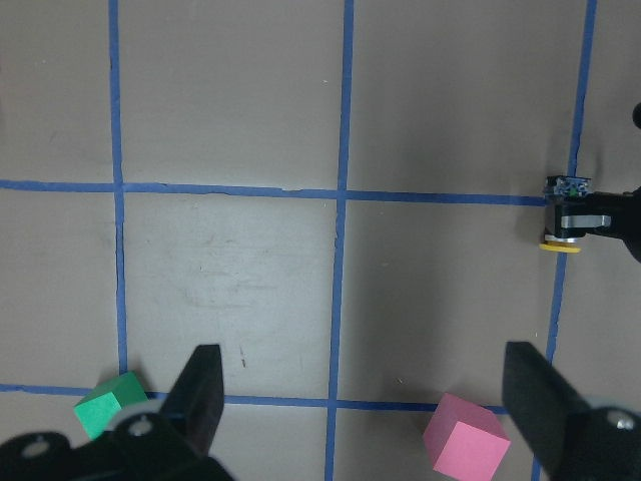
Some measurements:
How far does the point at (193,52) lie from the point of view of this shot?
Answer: Close to 47.3cm.
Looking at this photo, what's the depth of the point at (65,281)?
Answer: It's about 51.4cm away.
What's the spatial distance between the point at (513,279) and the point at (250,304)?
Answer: About 28.6cm.
